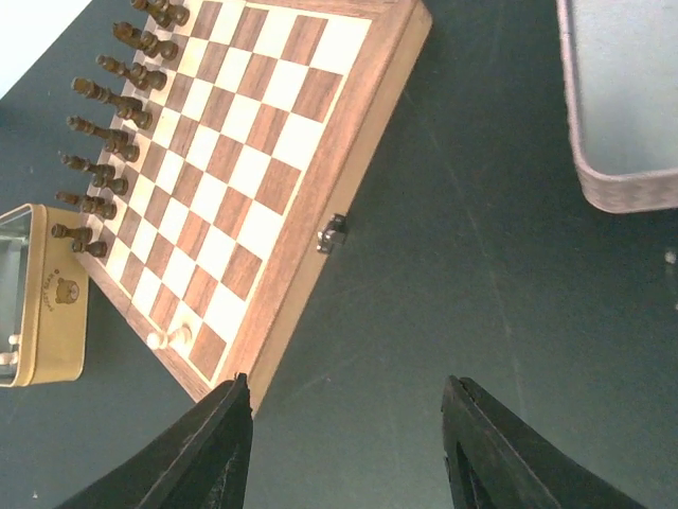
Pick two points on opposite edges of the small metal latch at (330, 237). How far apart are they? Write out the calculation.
True span ≈ 2.6 cm
Edges: (319, 251), (345, 221)
Apparent span = √((345 - 319)² + (251 - 221)²) = 40 px
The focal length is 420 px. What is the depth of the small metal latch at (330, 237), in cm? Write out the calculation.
Depth = focal length · true span / apparent span = 420 · 2.6 / 40 = 27.3 cm
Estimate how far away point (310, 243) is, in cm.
24.7
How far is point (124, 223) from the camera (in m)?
0.365
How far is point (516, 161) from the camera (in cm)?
20.6
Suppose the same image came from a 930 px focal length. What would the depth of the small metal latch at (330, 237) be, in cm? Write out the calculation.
Depth = focal length · true span / apparent span = 930 · 2.6 / 40 = 60.5 cm
